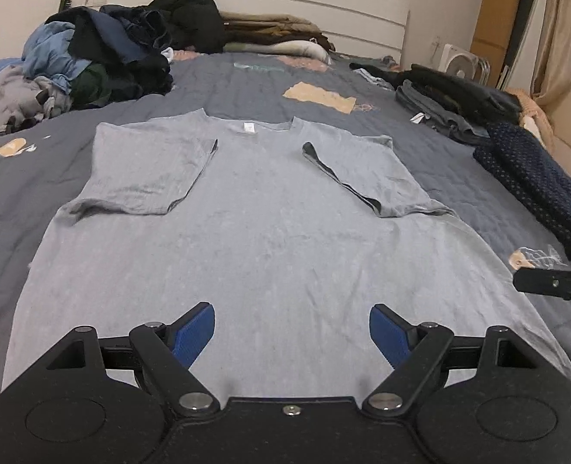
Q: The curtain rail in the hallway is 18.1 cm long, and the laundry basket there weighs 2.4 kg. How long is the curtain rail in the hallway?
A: The curtain rail in the hallway is 18.1 cm long.
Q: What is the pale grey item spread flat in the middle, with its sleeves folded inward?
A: A shirt, partly folded.
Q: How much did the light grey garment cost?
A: Can't tell from the photo.
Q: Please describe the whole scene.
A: A light grey shirt lies spread out on a dark grey bed cover with its sleeves folded in. Piles of clothes and other cloth sit around the edges of the bed. Black gripper parts with blue pads show along the bottom of the view.
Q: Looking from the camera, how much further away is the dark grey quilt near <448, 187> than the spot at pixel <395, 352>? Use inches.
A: 16 inches
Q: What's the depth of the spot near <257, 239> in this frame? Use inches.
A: 12 inches
